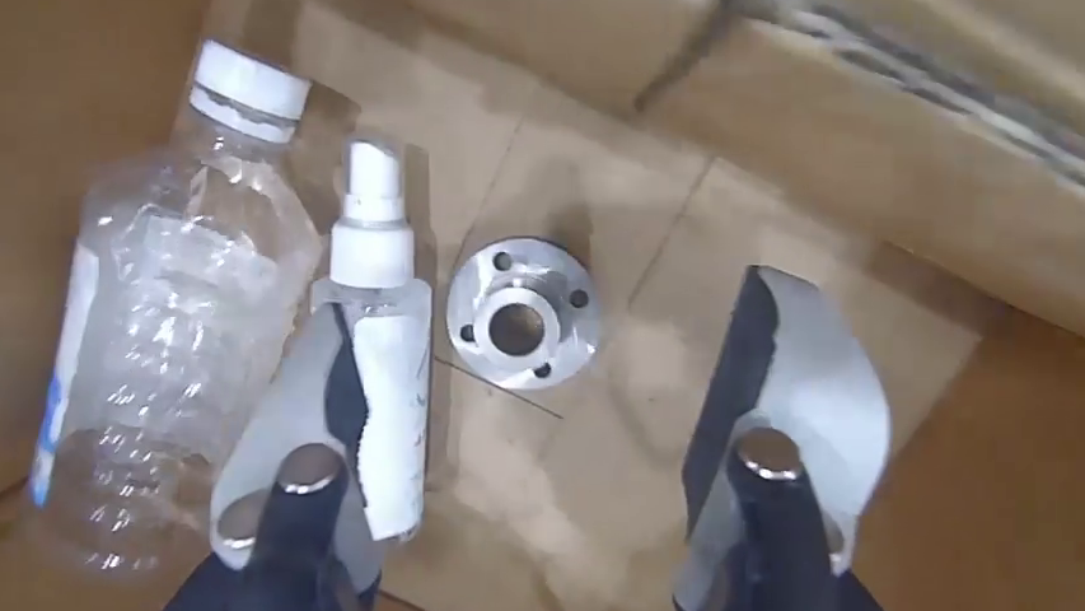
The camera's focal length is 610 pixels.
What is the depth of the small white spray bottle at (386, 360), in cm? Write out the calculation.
True size ≈ 11.2 cm
Opposite edges: (347, 191), (422, 514)
Apparent size = √((422 - 347)² + (514 - 191)²) = 332 px
Depth = focal length × true size / apparent size = 610 × 11.2 / 332 = 20.6 cm
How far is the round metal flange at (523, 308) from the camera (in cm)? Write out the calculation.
True size ≈ 5.5 cm
Opposite edges: (523, 238), (523, 391)
Apparent size = 391 - 238 = 153 px
Depth = focal length × true size / apparent size = 610 × 5.5 / 153 = 21.9 cm
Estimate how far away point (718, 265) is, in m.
0.21
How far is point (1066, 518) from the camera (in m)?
0.15
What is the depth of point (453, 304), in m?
0.21
